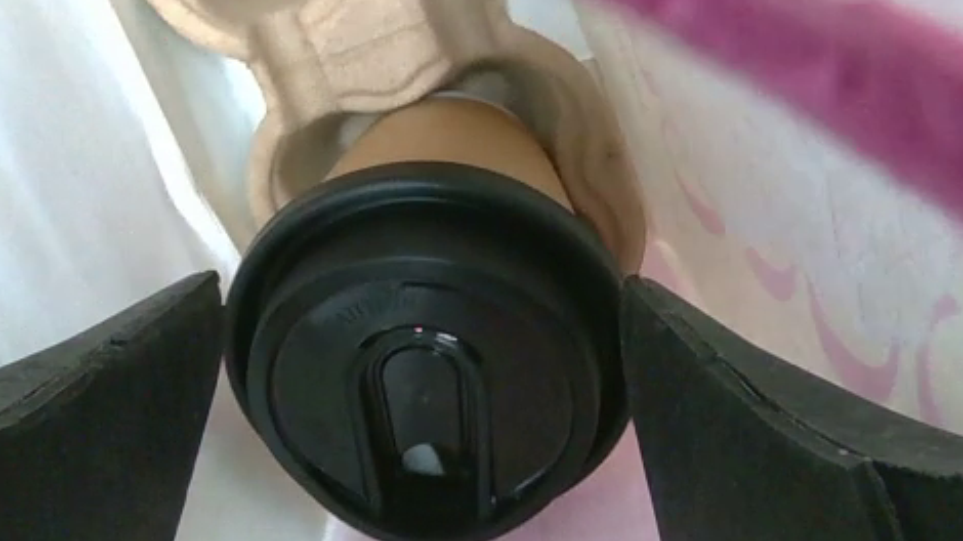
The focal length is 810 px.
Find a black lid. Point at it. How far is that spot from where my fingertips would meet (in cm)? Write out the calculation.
Where the fingertips would meet: pixel (416, 297), depth ≈ 14.9 cm
Black lid: pixel (423, 355), depth ≈ 13.4 cm
Ahead = object depth - fingertip depth = 13.4 - 14.9 = -1.5 cm
Right of the fingertips ≈ 0.2 cm
Down from the fingertips ≈ 0.8 cm
Straight-line distance = √(ahead² + right² + down²) = √((-1.5)² + 0.2² + 0.8²) = 1.7 cm
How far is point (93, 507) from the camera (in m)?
0.097
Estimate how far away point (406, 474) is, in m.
0.146
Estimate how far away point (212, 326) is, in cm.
14.3
